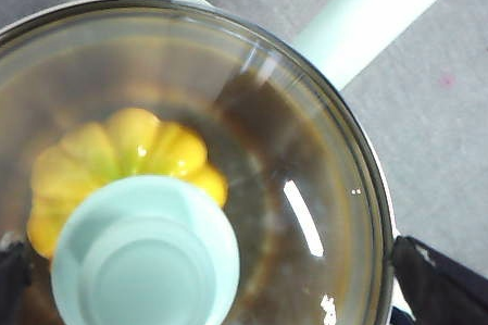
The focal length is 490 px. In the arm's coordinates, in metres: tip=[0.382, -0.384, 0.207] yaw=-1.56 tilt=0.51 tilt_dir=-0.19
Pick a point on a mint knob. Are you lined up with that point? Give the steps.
Mint knob: at (145, 266)
Spot straight below the gripper: (217, 254)
Gap right in the image ≈ -0.018 m
Gap up in the image ≈ -0.001 m
Image right, in the arm's axes = (cos(yaw), sin(yaw)) = (cos(-1.56), sin(-1.56)) = (0.011, -1.000)
Image up, in the arm's axes = (-sin(yaw), cos(yaw)) = (1.000, 0.011)
Move = gap right × image right + gap up × image up = -0.018 × (0.011, -1.000) + (-0.001) × (1.000, 0.011) = (-0.001, 0.018) m
Target = tip + move = (0.382, -0.384) + (-0.001, 0.018) = (0.381, -0.366) m
Length of the move = √((-0.001)² + 0.018²) = 0.018 m
Lined up (within 0.02 m)? 0.018 < 0.02, so yes
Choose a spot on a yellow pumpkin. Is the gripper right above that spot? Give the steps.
Yellow pumpkin: at (128, 152)
Spot straight below the gripper: (217, 254)
Gap right in the image ≈ -0.024 m
Gap up in the image ≈ 0.028 m
Image right, in the arm's axes = (cos(yaw), sin(yaw)) = (cos(-1.56), sin(-1.56)) = (0.011, -1.000)
Image up, in the arm's axes = (-sin(yaw), cos(yaw)) = (1.000, 0.011)
Move = gap right × image right + gap up × image up = -0.024 × (0.011, -1.000) + 0.028 × (1.000, 0.011) = (0.028, 0.024) m
Target = tip + move = (0.382, -0.384) + (0.028, 0.024) = (0.410, -0.360) m
Length of the move = √(0.028² + 0.024²) = 0.037 m
Lined up (within 0.02 m)? 0.037 ≥ 0.02, so no
